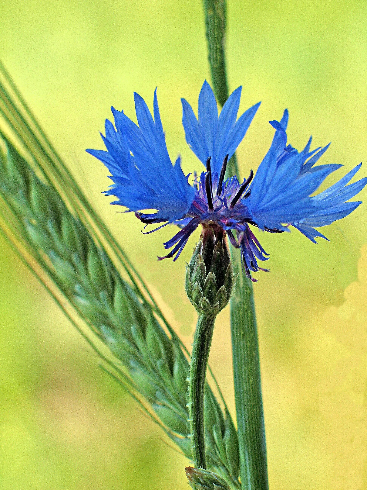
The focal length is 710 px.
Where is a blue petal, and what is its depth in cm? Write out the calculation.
Pixel: (145, 165)
Edges: (112, 108), (171, 221)
Size in the image = √((171 − 112)² + (221 − 108)²) = 127 px
Physical size ≈ 1.9 cm
Depth = focal length × physical size / size in the image = 710 × 1.9 / 127 = 10.6 cm
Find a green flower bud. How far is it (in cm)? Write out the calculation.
Pixel: (210, 272)
Edges: (208, 313), (213, 225)
Size in the image = √((213 − 208)² + (313 − 225)²) = 88 px
Physical size ≈ 1.4 cm
Depth = focal length × physical size / size in the image = 710 × 1.4 / 88 = 11.3 cm
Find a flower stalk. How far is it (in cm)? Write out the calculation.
Pixel: (207, 305)
Edges: (195, 464), (213, 225)
Size in the image = √((213 − 195)² + (464 − 225)²) = 240 px
Physical size ≈ 3.8 cm
Depth = focal length × physical size / size in the image = 710 × 3.8 / 240 = 11.2 cm
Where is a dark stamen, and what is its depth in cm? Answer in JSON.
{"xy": [222, 175], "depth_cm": 12.0}
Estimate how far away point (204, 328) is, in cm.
11.2
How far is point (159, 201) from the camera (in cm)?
10.6
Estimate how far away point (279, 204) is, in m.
0.103
